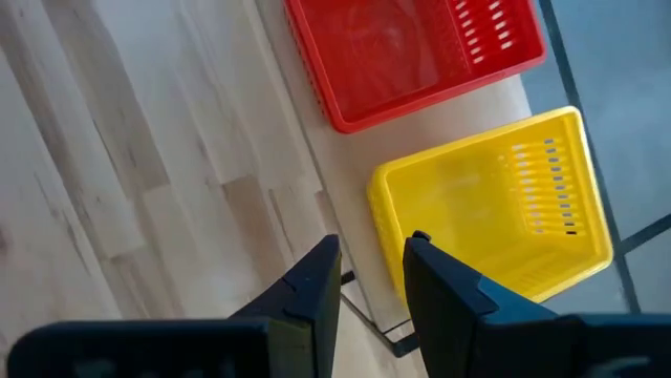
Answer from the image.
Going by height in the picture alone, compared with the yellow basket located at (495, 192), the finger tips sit lower.
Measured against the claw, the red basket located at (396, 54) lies right.
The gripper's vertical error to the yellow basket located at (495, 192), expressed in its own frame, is 43 mm down.
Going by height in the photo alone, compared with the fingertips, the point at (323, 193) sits higher.
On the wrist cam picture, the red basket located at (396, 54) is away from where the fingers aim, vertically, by 62 mm up.
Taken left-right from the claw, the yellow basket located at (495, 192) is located 114 mm right.
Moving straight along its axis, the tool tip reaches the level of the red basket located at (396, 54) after 183 mm.
